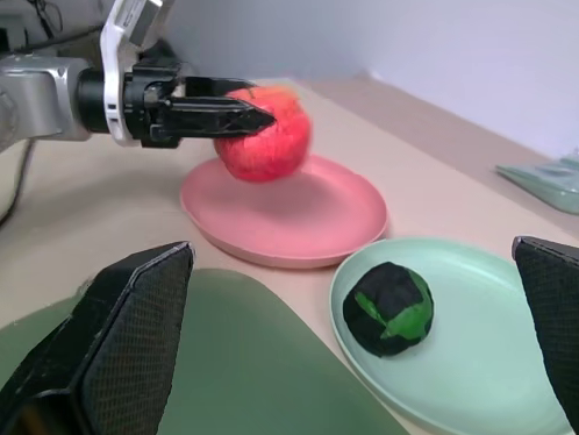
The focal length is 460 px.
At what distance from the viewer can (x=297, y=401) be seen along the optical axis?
0.878 ft

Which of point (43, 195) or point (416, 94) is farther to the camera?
point (416, 94)

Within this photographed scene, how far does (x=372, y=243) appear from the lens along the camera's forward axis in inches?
15.60

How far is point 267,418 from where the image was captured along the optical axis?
25.7 cm

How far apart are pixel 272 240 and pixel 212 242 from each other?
0.171 ft

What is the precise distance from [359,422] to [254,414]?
2.41 inches

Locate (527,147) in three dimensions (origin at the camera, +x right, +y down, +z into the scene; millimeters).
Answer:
(361, -107, 683)

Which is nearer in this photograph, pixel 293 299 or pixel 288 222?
pixel 293 299

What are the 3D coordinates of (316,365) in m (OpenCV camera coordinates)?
(0.018, 0.095, 0.292)

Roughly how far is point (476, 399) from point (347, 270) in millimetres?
134

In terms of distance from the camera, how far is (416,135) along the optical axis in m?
0.682

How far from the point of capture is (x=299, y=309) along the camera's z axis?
0.336 metres

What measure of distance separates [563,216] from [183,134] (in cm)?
43.1

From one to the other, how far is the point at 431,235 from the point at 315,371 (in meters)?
0.212

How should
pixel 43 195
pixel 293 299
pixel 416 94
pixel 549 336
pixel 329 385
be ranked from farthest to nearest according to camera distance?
pixel 416 94 > pixel 43 195 > pixel 293 299 > pixel 329 385 > pixel 549 336

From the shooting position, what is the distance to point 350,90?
83.8 centimetres

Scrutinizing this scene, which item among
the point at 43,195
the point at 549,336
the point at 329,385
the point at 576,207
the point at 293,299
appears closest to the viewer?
the point at 549,336

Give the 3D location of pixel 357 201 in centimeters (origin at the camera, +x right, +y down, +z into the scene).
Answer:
(6.9, -1.6, 46.6)

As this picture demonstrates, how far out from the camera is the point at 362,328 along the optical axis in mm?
301

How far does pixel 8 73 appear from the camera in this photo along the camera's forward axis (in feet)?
1.010

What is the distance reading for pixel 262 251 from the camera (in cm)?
38.5

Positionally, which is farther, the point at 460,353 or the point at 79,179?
the point at 79,179

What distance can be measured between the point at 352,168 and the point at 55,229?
12.91 inches
